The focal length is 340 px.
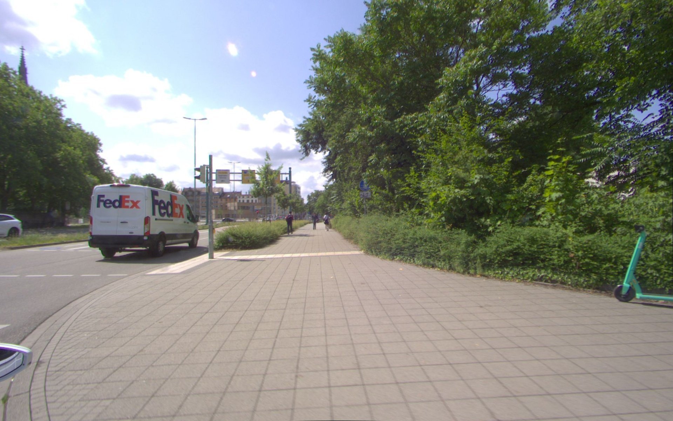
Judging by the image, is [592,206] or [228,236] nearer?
[592,206]

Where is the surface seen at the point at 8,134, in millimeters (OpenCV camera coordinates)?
(-31650, -7594, 33172)

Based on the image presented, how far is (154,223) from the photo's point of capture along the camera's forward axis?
12256 millimetres

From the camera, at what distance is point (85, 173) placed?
50539 millimetres

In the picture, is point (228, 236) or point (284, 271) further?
point (228, 236)

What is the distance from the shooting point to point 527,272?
6845 millimetres

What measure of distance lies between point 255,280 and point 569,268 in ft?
20.6

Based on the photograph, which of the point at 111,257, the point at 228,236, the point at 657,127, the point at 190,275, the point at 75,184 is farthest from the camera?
the point at 75,184

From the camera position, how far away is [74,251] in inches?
566

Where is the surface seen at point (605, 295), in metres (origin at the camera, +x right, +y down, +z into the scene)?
(4.58, 1.28, 5.87)

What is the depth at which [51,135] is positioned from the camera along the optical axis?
38756 millimetres

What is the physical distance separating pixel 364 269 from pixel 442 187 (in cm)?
316

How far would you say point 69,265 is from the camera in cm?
1047

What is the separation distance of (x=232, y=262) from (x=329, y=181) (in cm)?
2586

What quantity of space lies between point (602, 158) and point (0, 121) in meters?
45.5

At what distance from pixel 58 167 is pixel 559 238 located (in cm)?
5243

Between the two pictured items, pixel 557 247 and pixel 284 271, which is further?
pixel 284 271

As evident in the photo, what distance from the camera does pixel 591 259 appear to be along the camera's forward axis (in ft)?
20.4

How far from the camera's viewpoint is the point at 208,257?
12.7 meters

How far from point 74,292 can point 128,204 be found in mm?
5275

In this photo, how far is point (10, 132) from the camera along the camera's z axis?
33116 millimetres

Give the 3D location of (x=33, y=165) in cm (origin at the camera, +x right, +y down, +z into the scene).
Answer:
(-2982, -485, 3386)

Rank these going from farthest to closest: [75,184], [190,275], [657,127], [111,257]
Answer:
1. [75,184]
2. [111,257]
3. [657,127]
4. [190,275]
